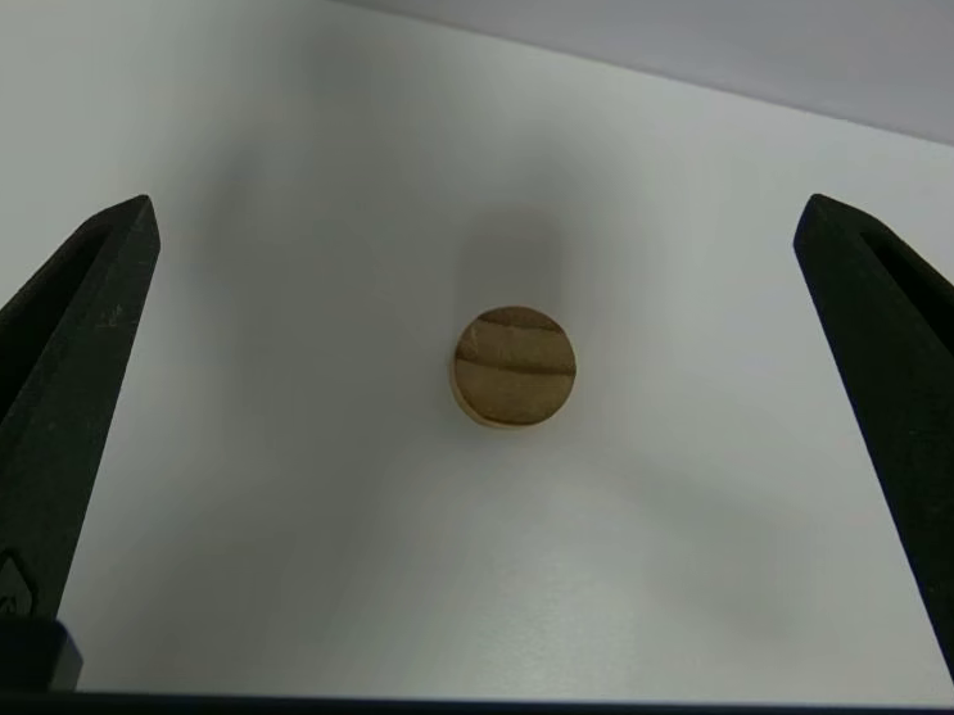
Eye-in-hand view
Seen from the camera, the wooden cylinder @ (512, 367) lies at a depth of 23.7 cm.
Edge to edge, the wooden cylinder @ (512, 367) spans 3.5 cm.
